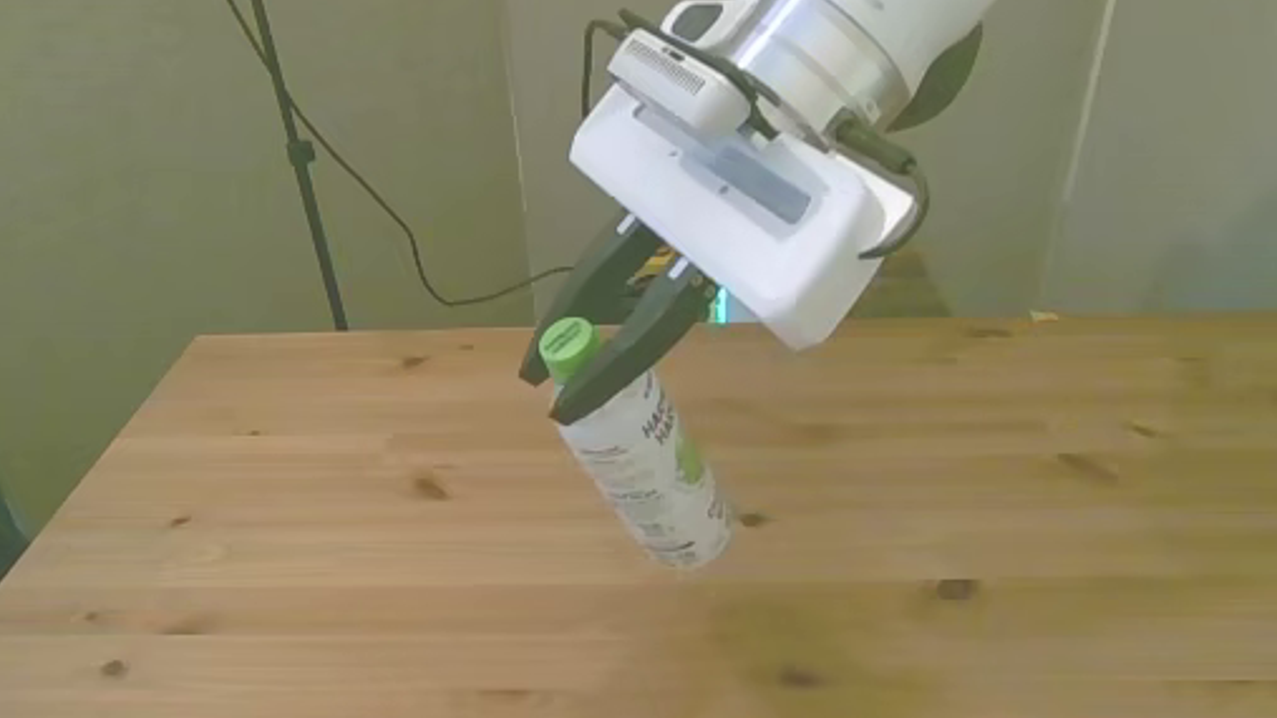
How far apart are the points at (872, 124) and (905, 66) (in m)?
0.028
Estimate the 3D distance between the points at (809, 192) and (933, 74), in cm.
17.9
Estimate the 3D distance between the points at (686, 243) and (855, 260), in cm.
8.4
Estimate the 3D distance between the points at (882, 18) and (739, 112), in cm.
7.6
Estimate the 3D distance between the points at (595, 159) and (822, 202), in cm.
15.5
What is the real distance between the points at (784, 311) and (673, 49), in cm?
17.4
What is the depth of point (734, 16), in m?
0.475
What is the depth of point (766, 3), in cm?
45.7
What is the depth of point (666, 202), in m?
0.483
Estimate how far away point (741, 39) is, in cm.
45.8
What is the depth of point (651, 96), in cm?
52.4
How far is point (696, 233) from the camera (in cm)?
46.2
